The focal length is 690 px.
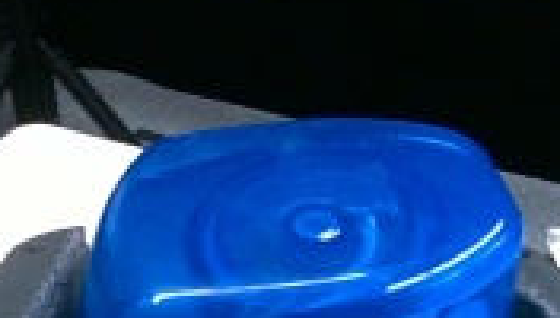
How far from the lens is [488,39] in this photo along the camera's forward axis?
1.413 meters

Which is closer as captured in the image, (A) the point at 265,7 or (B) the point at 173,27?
(A) the point at 265,7

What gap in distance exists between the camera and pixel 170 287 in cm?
6.9

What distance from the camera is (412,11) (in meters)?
1.438

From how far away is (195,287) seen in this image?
0.069m

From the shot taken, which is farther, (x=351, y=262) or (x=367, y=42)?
(x=367, y=42)

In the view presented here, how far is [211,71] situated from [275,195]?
1.620 m

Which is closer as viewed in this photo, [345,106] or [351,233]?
[351,233]

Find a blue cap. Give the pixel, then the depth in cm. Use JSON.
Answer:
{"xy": [297, 265], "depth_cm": 7.2}

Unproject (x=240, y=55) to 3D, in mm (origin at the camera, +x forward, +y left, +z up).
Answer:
(1627, 96, 235)

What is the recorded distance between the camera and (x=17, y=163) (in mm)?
550

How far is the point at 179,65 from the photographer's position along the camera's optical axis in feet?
5.579

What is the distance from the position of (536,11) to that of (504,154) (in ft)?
1.031

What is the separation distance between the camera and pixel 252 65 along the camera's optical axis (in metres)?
1.629

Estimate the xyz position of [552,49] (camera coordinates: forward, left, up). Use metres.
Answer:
(1.381, -0.504, 0.201)

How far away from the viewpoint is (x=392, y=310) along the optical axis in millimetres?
70

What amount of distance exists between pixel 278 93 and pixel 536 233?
635 mm

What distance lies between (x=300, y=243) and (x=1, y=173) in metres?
0.515
